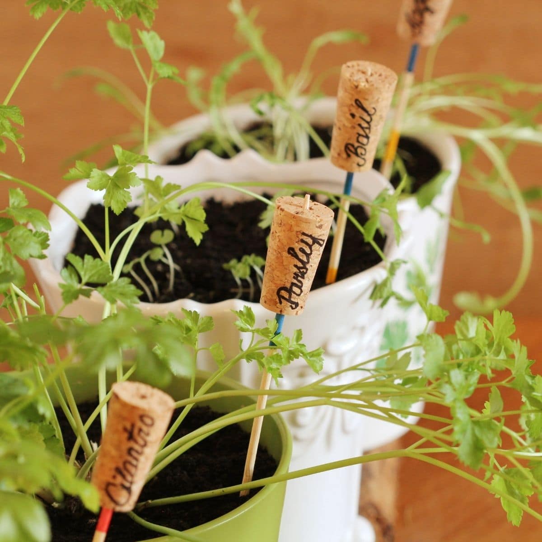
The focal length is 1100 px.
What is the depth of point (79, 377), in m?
0.474
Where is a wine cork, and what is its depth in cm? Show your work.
Position in the image: (130, 442)
Opposite edges: (110, 508), (146, 385)
Size in pixels = sqrt((146 - 110)**2 + (508 - 385)**2) = 128 px
True size ~ 4.2 cm
Distance from the camera = focal length * true size / size in pixels = 1100 * 4.2 / 128 = 36.1 cm
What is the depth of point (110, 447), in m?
0.365
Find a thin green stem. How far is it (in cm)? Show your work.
Position in the image: (276, 478)
Opposite edges: (139, 508), (408, 452)
Size in pixels = sqrt((408 - 139)**2 + (508 - 452)**2) = 275 px
True size ~ 10.3 cm
Distance from the camera = focal length * true size / size in pixels = 1100 * 10.3 / 275 = 41.2 cm
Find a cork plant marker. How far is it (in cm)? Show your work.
Position in the image: (288, 278)
Opposite edges: (240, 495), (306, 196)
Size in pixels = sqrt((306 - 240)**2 + (495 - 196)**2) = 306 px
True size ~ 11.4 cm
Distance from the camera = focal length * true size / size in pixels = 1100 * 11.4 / 306 = 41.0 cm
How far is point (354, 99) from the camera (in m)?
0.467
